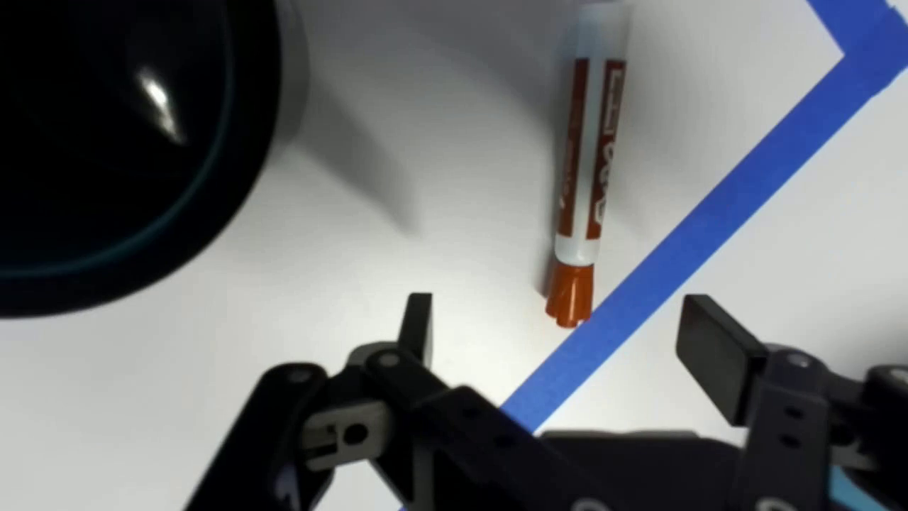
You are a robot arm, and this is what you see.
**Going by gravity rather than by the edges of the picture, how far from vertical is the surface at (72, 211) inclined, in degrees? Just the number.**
3

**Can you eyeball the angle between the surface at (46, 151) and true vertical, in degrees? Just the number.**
9

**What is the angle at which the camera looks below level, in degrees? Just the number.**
68

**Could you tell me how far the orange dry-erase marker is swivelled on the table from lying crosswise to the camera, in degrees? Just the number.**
87

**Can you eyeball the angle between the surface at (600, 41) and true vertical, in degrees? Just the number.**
75

